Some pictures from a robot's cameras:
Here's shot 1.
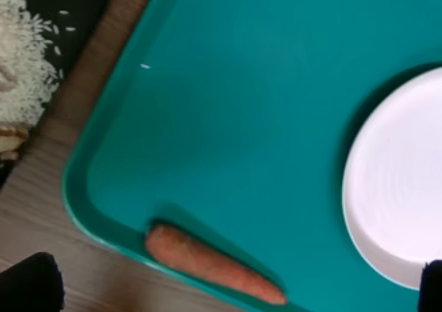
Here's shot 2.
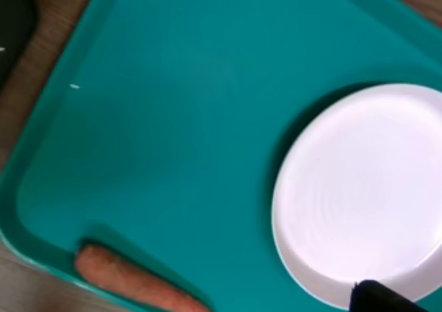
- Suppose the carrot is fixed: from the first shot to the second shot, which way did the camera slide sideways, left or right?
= right
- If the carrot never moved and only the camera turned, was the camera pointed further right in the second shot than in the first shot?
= yes
